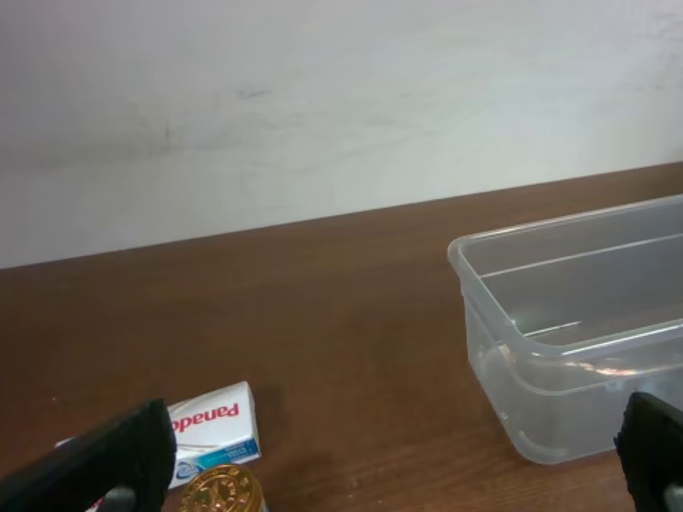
The lateral move that lines the hand up with the small gold-lidded jar at (224, 489) is 8.4 cm to the left.
The small gold-lidded jar at (224, 489) has a depth from the camera of 22.1 cm.
Pointing the TCP at the small gold-lidded jar at (224, 489) means moving it in the image down.
